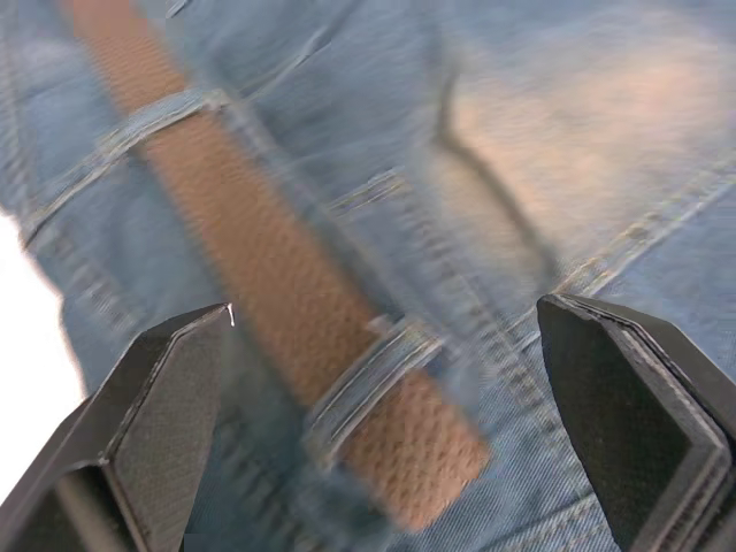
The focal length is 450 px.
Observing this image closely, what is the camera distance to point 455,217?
176 millimetres

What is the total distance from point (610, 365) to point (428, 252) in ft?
0.326

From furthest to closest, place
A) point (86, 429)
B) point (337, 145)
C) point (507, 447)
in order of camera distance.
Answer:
1. point (337, 145)
2. point (507, 447)
3. point (86, 429)

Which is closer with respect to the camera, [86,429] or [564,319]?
[86,429]

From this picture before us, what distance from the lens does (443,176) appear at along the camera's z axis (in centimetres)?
18.4

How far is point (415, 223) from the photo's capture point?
0.571 ft

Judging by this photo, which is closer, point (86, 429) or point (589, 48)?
point (86, 429)

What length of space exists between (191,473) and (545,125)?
185mm

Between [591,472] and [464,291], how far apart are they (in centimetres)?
8.7

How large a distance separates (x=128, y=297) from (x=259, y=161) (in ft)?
0.242

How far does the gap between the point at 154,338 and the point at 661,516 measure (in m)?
0.084

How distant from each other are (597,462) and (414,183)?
127mm

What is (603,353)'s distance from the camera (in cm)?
7.5

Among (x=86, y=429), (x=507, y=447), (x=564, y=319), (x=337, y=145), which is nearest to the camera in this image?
(x=86, y=429)

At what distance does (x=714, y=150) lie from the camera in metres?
0.182

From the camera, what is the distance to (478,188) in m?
0.182

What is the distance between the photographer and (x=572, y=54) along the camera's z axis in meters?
0.201

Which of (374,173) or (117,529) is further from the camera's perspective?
(374,173)

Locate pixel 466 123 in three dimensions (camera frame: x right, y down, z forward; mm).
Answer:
(42, -63, 191)

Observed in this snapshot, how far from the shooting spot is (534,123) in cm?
19.3

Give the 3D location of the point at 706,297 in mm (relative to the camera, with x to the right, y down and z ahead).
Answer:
(124, 9, 163)

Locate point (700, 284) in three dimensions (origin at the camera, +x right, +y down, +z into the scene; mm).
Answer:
(124, 5, 165)

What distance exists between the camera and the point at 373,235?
0.172 metres
